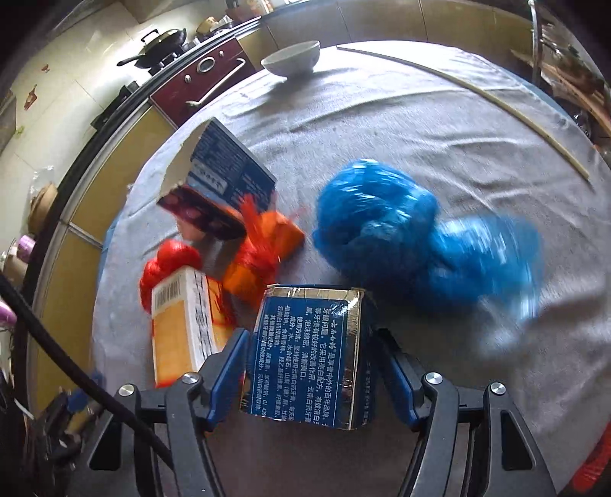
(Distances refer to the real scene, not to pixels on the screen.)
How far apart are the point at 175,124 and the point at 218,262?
0.65m

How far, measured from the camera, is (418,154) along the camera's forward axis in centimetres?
17.0

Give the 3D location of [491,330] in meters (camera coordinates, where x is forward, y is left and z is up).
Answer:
(0.106, -0.108, -0.036)

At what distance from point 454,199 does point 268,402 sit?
176 mm

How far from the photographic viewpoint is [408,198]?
98 millimetres

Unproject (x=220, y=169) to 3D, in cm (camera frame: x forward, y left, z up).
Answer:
(15.0, 6.4, 7.1)

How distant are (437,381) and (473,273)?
5.7 centimetres

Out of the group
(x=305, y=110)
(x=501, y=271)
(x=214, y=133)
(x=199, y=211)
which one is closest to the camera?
(x=501, y=271)

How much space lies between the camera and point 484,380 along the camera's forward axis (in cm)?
9.6

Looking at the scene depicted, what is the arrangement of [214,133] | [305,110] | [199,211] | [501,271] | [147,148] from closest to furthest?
[501,271] → [214,133] → [199,211] → [305,110] → [147,148]

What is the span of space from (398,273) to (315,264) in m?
0.07

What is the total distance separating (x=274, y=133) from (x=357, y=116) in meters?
0.10

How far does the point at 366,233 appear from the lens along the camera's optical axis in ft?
0.32

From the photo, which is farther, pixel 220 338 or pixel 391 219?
pixel 220 338

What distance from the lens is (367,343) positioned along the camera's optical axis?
10.5cm

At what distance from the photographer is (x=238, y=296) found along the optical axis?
0.516 feet

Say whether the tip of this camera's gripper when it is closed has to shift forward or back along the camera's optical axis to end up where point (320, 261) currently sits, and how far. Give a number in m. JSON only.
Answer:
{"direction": "forward", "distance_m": 0.035}

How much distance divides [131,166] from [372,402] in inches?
27.70

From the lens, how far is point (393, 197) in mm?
101

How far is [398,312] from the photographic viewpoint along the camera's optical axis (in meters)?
0.13

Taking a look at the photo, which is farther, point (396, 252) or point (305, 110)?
point (305, 110)

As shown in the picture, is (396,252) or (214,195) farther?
(214,195)

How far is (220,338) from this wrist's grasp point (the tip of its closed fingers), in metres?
0.06

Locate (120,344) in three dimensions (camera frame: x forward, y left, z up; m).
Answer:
(0.219, 0.243, -0.096)

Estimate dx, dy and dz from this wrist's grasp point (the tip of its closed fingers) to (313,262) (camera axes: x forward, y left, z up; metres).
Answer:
(0.036, -0.002, 0.041)

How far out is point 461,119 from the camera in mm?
170

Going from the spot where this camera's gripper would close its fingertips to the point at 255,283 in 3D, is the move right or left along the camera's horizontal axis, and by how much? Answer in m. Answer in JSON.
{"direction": "left", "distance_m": 0.037}
